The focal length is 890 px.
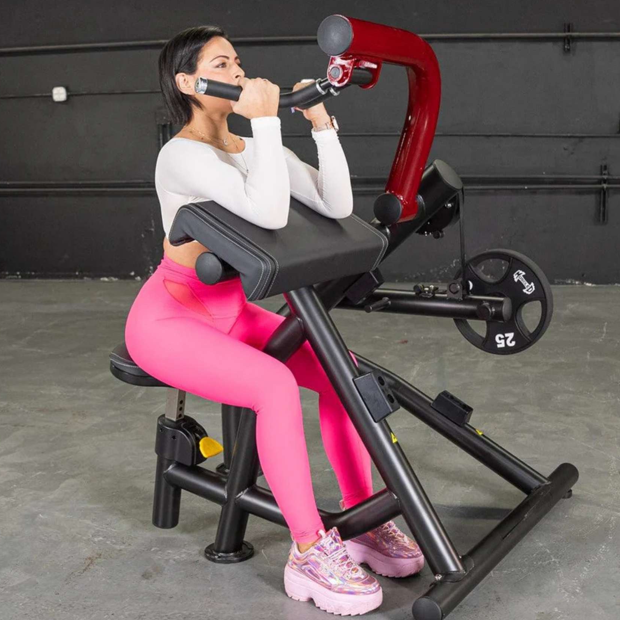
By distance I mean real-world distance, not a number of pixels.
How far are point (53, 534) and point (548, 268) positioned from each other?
4226 millimetres

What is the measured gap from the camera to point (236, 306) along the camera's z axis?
6.82 feet

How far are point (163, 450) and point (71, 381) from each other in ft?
5.71

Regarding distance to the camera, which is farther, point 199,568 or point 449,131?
point 449,131

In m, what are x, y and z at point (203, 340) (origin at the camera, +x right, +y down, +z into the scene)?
(-0.23, 0.06, 1.90)

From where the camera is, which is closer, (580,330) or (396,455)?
(396,455)

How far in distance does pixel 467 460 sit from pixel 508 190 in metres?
3.38

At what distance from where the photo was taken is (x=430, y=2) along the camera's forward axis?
18.8 feet

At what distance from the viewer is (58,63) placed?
20.6 feet

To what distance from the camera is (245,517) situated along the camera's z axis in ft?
6.99

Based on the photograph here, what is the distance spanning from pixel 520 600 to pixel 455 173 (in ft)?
3.45

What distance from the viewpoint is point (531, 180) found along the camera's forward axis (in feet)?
19.0

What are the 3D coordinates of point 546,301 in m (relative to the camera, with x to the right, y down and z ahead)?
(0.59, -0.02, 2.21)

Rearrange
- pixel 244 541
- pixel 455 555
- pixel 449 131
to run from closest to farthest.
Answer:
pixel 455 555
pixel 244 541
pixel 449 131

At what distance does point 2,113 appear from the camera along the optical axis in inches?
253

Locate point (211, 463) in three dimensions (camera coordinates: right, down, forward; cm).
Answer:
(-31, 48, 283)

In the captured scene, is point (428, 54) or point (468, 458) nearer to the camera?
point (428, 54)

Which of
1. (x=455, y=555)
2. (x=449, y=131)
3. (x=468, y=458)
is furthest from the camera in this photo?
(x=449, y=131)

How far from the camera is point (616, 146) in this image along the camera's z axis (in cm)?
567

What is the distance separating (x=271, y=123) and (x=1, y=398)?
2.24 meters

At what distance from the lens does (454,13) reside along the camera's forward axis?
5.71 m

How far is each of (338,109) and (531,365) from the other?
2.78 m

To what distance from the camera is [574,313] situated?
4898 millimetres
